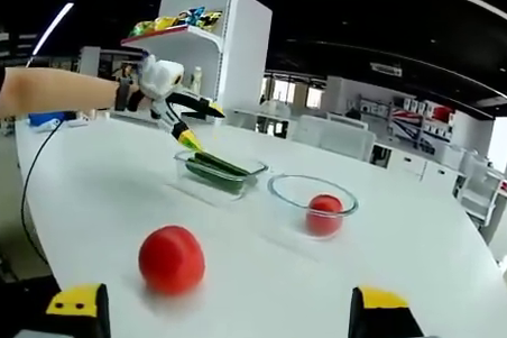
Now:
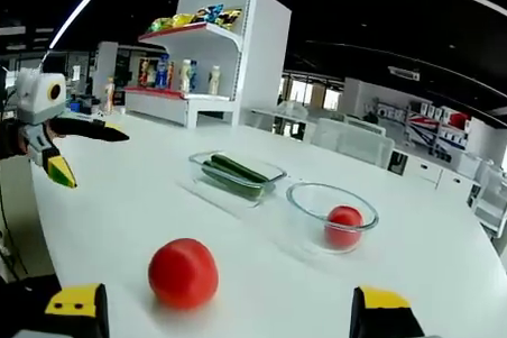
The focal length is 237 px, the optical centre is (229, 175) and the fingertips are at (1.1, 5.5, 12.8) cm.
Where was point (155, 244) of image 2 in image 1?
[143, 233]
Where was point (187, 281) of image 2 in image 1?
[176, 265]
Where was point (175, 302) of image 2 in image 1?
[164, 286]
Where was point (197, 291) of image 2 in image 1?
[185, 275]
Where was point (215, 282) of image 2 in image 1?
[202, 267]
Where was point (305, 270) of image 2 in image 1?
[288, 255]
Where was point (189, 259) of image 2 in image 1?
[177, 245]
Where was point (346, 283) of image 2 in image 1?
[330, 268]
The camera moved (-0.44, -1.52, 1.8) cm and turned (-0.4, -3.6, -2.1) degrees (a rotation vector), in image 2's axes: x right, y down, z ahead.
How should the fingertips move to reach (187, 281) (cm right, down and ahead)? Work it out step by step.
In image 1: (176, 265)
Lens distortion: too large to triangulate
Depth ≈ 20.4 cm
Right of the camera ≈ -3.9 cm
Down from the camera ≈ 9.9 cm
From the fingertips = (right, down, depth) − fingertips = (-3.9, 9.9, 20.4) − (1.1, 5.5, 12.8) = (-5.0, 4.4, 7.6) cm
If I closed now, would that point be between the fingertips? no
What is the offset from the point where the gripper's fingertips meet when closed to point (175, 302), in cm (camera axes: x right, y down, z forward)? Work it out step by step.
In image 1: (164, 286)
Lens distortion: too large to triangulate
Depth ≈ 20.4 cm
Right of the camera ≈ -5.3 cm
Down from the camera ≈ 12.4 cm
From the fingertips = (right, down, depth) − fingertips = (-5.3, 12.4, 20.4) − (1.1, 5.5, 12.8) = (-6.4, 6.9, 7.6) cm
If I closed now, would that point be between the fingertips? no
